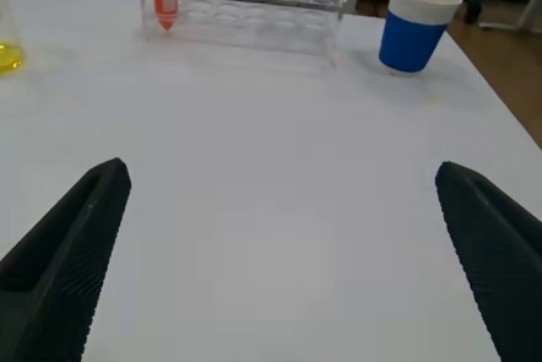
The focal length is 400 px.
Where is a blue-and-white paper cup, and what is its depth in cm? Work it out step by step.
Position in the image: (423, 3)
Endpoints: (386, 21), (442, 33)
Size in the image = sqrt((442 - 386)^2 + (33 - 21)^2) = 57 px
Actual size: about 6.2 cm
Distance from the camera = focal length * actual size / size in the image = 400 * 6.2 / 57 = 43.5 cm
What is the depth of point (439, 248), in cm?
29.9
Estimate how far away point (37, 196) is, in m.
0.298
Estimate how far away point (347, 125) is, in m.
0.403
